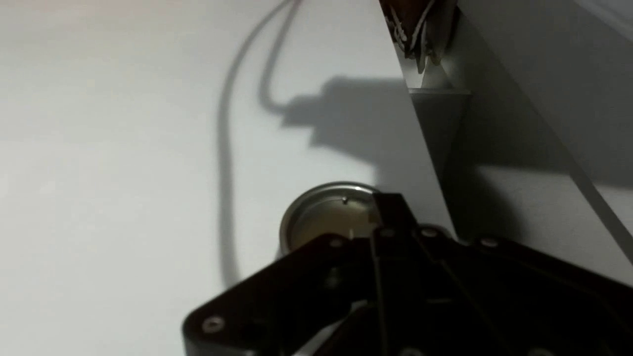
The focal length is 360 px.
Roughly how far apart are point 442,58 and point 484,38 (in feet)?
0.554

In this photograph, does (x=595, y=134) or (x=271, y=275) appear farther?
(x=595, y=134)

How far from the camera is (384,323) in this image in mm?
76

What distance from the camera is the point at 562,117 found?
38.1 cm

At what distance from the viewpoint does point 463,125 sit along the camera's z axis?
2.192ft

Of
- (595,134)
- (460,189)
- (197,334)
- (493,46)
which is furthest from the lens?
(460,189)

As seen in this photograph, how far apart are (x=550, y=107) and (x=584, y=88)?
5.1 cm

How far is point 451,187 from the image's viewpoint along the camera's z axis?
734 millimetres

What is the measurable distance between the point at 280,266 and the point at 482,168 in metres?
0.571

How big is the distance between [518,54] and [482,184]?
0.729ft

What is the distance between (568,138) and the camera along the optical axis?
0.371 meters

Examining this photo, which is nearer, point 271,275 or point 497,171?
point 271,275

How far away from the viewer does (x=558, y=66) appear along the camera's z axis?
386mm

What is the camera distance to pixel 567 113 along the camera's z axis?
1.221ft

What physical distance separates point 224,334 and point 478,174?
61.3cm

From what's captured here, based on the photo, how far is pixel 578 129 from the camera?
358mm

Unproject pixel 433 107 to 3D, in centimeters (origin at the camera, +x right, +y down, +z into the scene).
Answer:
(20.9, -13.2, 66.2)

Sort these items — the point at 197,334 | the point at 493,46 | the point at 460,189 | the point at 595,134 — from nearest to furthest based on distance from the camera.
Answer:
the point at 197,334 → the point at 595,134 → the point at 493,46 → the point at 460,189

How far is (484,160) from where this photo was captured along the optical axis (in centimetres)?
59.7

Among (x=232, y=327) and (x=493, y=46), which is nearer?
(x=232, y=327)

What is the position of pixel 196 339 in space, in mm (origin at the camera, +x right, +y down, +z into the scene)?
(-27, 35, 79)

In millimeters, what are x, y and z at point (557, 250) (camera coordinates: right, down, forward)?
(286, 86, 434)

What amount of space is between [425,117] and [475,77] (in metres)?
0.109
